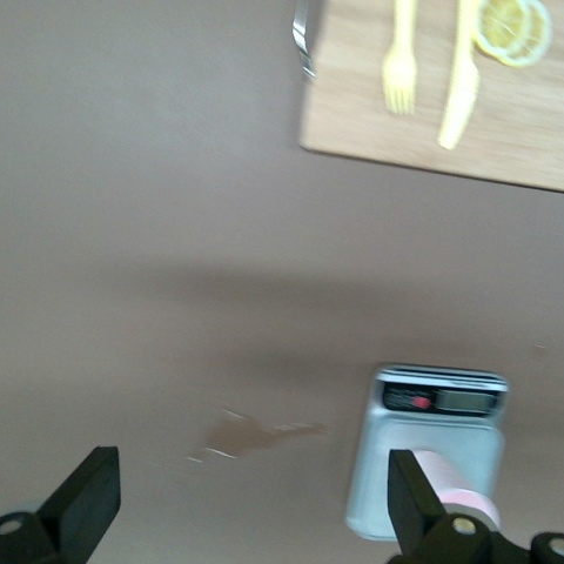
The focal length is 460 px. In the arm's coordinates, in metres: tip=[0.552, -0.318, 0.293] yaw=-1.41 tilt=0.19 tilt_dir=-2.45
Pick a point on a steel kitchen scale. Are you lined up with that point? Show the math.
Steel kitchen scale: at (441, 414)
Going straight down, the gripper lands at: (244, 275)
Error right in the picture ≈ 0.202 m
Error up in the picture ≈ -0.154 m
Picture right, in the arm's axes = (cos(yaw), sin(yaw)) = (cos(-1.41), sin(-1.41)) = (0.160, -0.987)
Picture up, in the arm's axes = (-sin(yaw), cos(yaw)) = (0.987, 0.160)
Move = error right × picture right + error up × picture up = 0.202 × (0.160, -0.987) + (-0.154) × (0.987, 0.160) = (-0.120, -0.224) m
Goal = tip + move = (0.552, -0.318) + (-0.120, -0.224) = (0.432, -0.542) m
Length of the move = √((-0.120)² + (-0.224)²) = 0.254 m
Lined up (within 0.02 m)? 0.254 ≥ 0.02, so no
